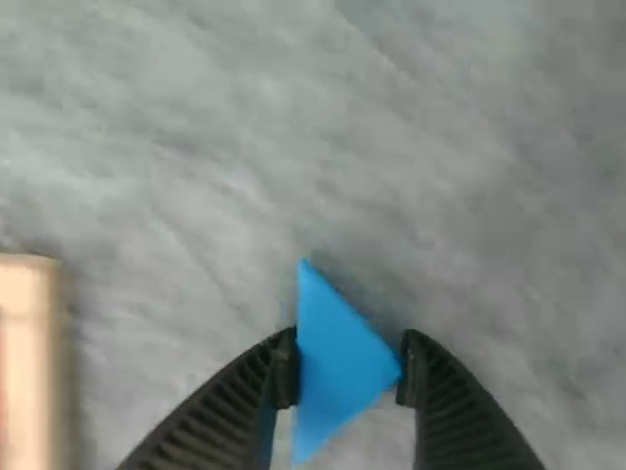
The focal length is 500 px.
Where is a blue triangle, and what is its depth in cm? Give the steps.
Location: (347, 363)
Edge pixels: (301, 362), (398, 364)
Apparent size = √((398 - 301)² + (364 - 362)²) = 97 px
Actual size ≈ 2.3 cm
Depth = focal length · actual size / apparent size = 500 · 2.3 / 97 = 11.9 cm
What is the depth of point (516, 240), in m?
0.12
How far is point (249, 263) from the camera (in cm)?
12.3
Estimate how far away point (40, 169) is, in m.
0.12
